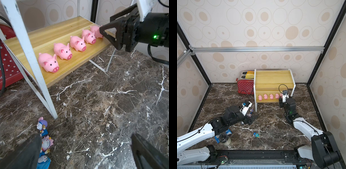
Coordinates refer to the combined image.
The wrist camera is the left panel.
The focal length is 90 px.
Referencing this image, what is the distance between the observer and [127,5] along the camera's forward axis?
55.3 centimetres

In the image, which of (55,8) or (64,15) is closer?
(55,8)

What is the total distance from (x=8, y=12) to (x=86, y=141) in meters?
0.304

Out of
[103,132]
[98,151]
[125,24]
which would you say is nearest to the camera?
[125,24]

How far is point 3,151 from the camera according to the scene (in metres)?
0.256

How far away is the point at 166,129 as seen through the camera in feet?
1.044

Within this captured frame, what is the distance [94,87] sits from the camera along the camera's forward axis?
394 mm

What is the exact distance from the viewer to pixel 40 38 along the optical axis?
0.922 feet

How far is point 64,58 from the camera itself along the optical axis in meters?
0.227

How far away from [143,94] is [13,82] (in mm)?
518

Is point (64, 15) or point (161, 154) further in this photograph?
point (64, 15)

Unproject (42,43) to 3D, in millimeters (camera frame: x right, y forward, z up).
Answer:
(-119, 268, 109)

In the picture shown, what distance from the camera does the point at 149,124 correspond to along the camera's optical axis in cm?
32.4

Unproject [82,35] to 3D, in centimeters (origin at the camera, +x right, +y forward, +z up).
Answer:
(-0.5, 27.7, 13.5)

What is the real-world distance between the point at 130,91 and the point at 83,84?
0.200 metres

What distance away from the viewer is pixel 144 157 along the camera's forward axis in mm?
73

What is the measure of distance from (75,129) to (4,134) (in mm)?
207
